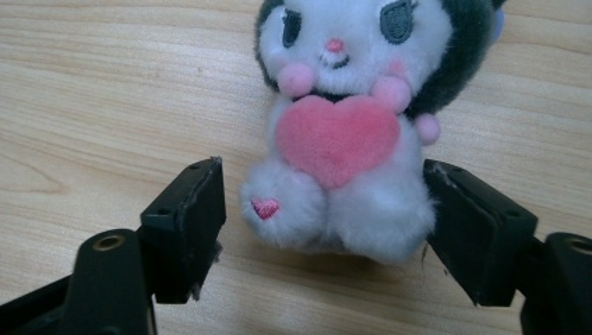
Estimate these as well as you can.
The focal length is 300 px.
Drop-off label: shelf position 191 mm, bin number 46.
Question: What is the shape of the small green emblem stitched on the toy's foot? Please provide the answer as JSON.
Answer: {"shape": "heart", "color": "pink", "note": "The emblem on the foot is pink, not green."}

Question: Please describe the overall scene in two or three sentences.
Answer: A soft toy with a white body, a dark hood and a pink heart on its front rests on a light surface with a wood-grain pattern. Two black gripper jaws are positioned on either side of its lower body. The top of the toy's head extends beyond the upper edge of the photo.

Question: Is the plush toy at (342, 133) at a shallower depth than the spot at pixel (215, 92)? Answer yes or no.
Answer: Yes

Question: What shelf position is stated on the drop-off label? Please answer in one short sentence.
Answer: The stated shelf position is 191 mm.

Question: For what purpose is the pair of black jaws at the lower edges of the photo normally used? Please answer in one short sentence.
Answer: The jaws are normally used to grasp and hold objects.

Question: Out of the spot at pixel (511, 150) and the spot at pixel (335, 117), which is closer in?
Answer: spot at pixel (335, 117)

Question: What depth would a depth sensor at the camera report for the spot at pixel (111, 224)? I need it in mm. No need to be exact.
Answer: 122

